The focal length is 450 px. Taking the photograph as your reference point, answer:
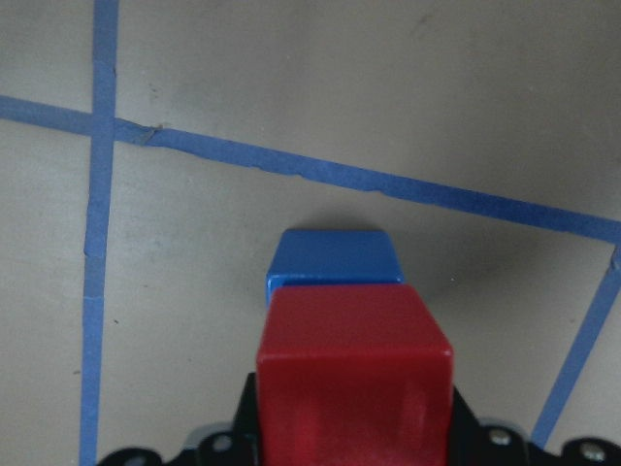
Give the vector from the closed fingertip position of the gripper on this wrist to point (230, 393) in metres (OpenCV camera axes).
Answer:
(-0.055, 0.027, 0.078)

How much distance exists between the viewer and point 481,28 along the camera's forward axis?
176 mm

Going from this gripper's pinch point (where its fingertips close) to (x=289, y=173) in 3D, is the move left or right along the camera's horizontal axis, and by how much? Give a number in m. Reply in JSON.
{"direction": "left", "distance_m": 0.022}

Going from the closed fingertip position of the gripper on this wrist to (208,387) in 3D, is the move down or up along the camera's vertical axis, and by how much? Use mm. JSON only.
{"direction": "down", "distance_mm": 24}

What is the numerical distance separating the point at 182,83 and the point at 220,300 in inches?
3.96

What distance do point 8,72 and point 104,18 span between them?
0.049 meters

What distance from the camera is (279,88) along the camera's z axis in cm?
18.7

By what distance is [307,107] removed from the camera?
0.189m

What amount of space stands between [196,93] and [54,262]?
0.357ft

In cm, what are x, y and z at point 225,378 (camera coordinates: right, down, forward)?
(-4.5, 7.5, 23.5)

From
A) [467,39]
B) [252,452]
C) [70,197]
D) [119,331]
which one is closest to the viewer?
[252,452]

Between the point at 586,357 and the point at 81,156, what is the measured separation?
256mm

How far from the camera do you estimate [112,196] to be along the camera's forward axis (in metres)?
0.205

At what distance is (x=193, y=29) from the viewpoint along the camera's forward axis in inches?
7.13

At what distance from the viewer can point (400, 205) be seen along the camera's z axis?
20.0 centimetres

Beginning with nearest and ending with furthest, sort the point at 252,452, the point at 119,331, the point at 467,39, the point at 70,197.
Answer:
the point at 252,452 < the point at 467,39 < the point at 70,197 < the point at 119,331

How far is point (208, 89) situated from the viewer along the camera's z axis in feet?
0.618

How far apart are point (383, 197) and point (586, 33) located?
0.101 meters

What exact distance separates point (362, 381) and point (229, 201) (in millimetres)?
114

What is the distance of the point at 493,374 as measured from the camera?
227 millimetres

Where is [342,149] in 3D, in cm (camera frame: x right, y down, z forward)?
(1.3, -3.6, 19.4)

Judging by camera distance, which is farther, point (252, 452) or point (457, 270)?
point (457, 270)

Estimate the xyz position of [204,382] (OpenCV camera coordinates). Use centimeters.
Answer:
(-5.7, 7.8, 23.6)

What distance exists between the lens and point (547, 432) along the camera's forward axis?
237 mm

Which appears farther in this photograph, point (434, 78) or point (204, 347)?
point (204, 347)

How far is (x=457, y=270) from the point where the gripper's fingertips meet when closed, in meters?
0.084

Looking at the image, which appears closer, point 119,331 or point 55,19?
point 55,19
